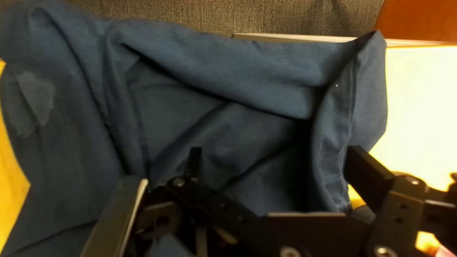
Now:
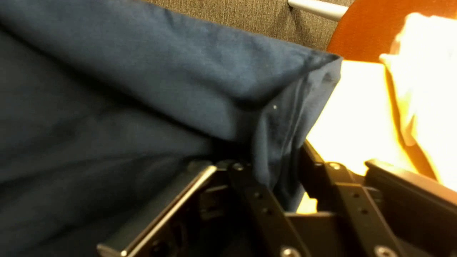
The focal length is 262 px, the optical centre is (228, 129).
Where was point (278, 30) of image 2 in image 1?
[316, 11]
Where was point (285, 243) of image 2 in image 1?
on the gripper
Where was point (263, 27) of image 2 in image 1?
[301, 10]
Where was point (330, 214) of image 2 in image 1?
on the gripper
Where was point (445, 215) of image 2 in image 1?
on the gripper
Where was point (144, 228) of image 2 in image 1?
on the gripper
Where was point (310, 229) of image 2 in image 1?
on the gripper
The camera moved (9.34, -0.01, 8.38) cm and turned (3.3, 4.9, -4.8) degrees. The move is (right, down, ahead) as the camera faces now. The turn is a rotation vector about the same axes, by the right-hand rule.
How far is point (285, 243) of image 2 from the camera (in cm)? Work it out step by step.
In image 1: it moves with the camera, so can't triangulate
Depth ≈ 7.2 cm
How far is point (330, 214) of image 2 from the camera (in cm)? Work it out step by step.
In image 1: it moves with the camera, so can't triangulate
Depth ≈ 9.4 cm
